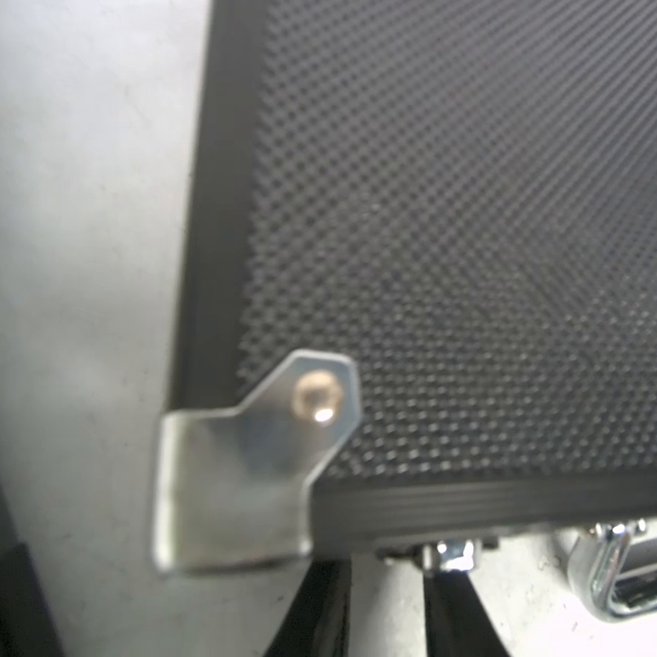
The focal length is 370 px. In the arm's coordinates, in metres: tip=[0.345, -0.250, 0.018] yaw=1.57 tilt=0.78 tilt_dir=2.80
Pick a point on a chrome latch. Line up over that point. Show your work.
Chrome latch: at (454, 554)
Going straight down, the gripper lands at: (364, 535)
Error right in the image ≈ 0.009 m
Error up in the image ≈ 0.003 m
Image right, in the arm's axes = (cos(yaw), sin(yaw)) = (cos(1.57), sin(1.57)) = (0.001, 1.000)
Image up, in the arm's axes = (-sin(yaw), cos(yaw)) = (-1.000, 0.001)
Move = error right * image right + error up * image up = 0.009 * (0.001, 1.000) + 0.003 * (-1.000, 0.001) = (-0.003, 0.009) m
Goal = tip + move = (0.345, -0.250) + (-0.003, 0.009) = (0.342, -0.241) m
Length of the move = sqrt((-0.003)^2 + 0.009^2) = 0.009 m
Lined up before moving (within 0.02 m)? 0.009 < 0.02, so yes
